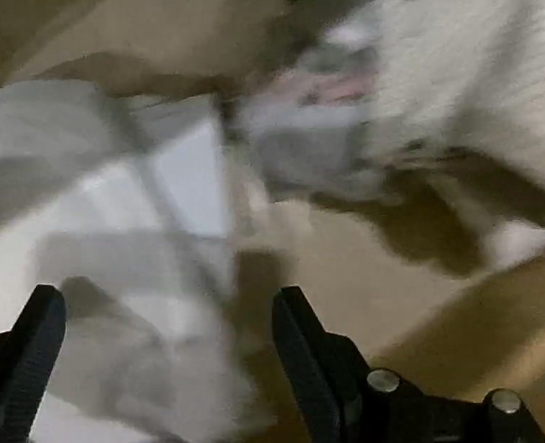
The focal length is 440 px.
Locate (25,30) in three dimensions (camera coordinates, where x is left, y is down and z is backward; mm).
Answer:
(114, -90, -170)

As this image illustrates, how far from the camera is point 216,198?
0.482ft

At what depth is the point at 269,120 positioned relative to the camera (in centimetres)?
14.2

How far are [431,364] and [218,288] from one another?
0.276 ft

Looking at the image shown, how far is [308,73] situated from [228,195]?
5.3 centimetres

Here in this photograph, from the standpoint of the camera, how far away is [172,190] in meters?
0.142

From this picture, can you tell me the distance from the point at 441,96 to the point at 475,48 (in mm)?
17

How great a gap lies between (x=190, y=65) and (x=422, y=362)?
5.83 inches

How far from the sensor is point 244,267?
0.169 m

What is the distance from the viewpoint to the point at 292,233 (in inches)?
6.62

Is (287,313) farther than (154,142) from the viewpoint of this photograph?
No

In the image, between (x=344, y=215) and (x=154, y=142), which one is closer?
(x=154, y=142)

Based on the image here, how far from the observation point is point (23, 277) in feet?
0.407

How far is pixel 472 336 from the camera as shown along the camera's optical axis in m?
0.148

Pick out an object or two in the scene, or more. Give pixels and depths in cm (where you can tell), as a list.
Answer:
- wooden drawer [534,326]
- folded white garment [88,239]: 12.9 cm

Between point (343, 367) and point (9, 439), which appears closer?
point (9, 439)

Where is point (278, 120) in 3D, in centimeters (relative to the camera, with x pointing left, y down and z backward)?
(-0.2, -3.2, -14.0)

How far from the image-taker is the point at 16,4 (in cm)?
16.9
